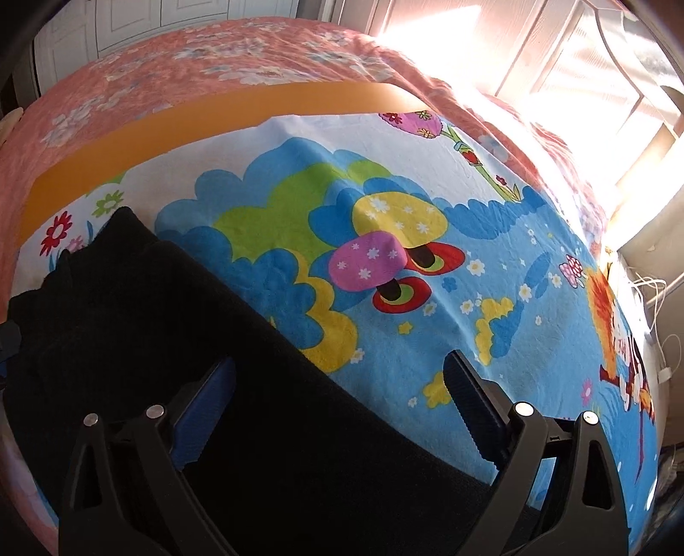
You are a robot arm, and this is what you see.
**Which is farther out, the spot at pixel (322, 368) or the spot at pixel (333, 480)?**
spot at pixel (322, 368)

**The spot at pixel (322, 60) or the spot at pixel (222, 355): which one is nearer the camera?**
spot at pixel (222, 355)

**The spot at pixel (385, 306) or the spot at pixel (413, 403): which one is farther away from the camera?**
spot at pixel (385, 306)

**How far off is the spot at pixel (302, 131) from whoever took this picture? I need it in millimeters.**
211

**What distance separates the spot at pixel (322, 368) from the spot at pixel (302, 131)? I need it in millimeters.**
202

